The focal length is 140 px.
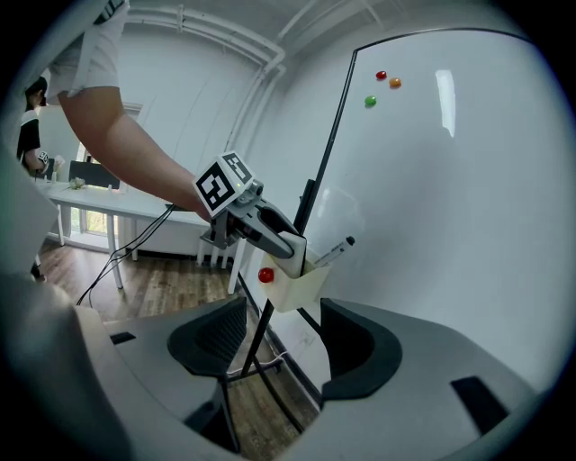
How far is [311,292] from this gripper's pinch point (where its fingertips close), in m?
0.186

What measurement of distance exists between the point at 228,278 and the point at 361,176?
180.7cm

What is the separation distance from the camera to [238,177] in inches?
7.01

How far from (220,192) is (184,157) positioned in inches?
66.01

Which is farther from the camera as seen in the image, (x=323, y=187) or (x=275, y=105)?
(x=275, y=105)

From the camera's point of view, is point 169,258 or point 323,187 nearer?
point 323,187

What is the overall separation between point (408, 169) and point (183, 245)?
2.081 m

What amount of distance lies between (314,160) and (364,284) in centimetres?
93.5

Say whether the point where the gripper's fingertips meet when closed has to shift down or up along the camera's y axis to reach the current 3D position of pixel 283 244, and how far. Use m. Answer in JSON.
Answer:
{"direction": "up", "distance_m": 0.032}

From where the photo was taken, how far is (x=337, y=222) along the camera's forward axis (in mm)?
281

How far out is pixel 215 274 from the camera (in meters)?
1.614

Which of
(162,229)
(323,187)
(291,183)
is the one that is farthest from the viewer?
(162,229)

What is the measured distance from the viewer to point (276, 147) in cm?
140.1

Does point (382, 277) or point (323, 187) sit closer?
point (382, 277)

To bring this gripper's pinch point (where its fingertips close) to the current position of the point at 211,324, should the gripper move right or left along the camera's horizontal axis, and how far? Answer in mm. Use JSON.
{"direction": "left", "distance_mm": 31}

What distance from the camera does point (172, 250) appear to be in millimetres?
1467

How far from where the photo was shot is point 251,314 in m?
1.189

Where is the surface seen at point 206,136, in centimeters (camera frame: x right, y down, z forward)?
(-92.2, -109.3, 125.0)

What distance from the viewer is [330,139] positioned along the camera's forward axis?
31.2cm

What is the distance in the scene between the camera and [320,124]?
2.968 feet

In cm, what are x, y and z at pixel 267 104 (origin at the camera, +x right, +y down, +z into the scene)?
(-26.0, -173.2, 146.4)

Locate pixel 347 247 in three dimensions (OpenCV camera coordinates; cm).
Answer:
(9.7, 2.5, 20.5)

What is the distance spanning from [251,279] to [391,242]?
4.762ft

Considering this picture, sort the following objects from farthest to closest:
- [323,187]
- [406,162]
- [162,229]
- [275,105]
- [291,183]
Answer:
1. [275,105]
2. [162,229]
3. [291,183]
4. [323,187]
5. [406,162]

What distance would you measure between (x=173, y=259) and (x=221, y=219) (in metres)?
1.912

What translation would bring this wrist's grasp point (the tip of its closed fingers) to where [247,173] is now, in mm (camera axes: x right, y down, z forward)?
(-58, -148, 103)

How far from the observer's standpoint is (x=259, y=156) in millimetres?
1671
